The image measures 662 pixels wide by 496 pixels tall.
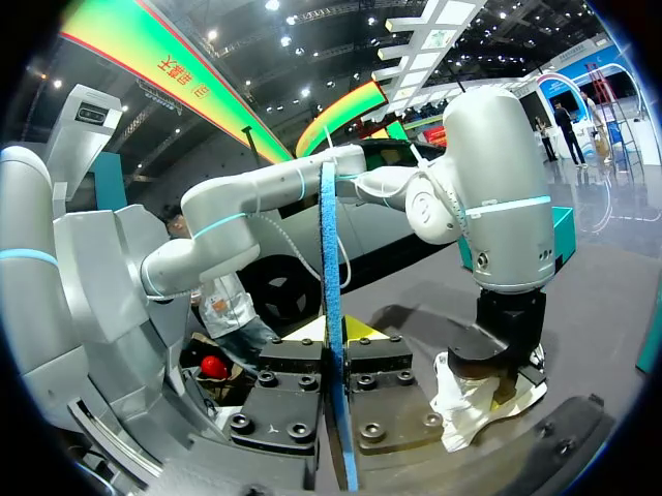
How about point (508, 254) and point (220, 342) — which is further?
point (220, 342)

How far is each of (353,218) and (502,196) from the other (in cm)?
252.5

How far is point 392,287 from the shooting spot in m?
0.889

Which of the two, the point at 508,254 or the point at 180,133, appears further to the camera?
the point at 180,133

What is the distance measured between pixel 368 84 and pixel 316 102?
165.0 cm

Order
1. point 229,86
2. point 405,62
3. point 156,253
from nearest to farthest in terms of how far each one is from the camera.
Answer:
point 156,253 → point 229,86 → point 405,62

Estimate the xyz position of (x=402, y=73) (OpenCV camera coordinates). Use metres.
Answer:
(2.175, -5.161, 5.183)

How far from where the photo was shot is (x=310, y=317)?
2.832 metres

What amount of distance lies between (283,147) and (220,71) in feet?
9.496

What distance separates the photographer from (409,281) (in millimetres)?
869

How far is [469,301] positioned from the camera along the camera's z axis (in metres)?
0.539

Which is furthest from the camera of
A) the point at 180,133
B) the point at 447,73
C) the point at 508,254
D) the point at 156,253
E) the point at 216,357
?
the point at 447,73

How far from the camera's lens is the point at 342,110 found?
209.36 inches

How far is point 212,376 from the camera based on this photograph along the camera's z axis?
4.246 ft

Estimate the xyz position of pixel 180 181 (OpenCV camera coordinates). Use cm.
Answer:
(-443.9, -166.5, 508.6)

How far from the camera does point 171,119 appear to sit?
3.738m

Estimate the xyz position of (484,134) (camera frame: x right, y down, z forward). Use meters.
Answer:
(0.127, -0.087, 0.137)

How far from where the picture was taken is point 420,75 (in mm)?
5270

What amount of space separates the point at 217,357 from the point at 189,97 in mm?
5437

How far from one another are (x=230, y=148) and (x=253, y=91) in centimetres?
170.3

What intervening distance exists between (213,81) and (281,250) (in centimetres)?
445.2

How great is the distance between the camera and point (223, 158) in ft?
17.154

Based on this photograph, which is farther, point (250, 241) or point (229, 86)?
point (229, 86)
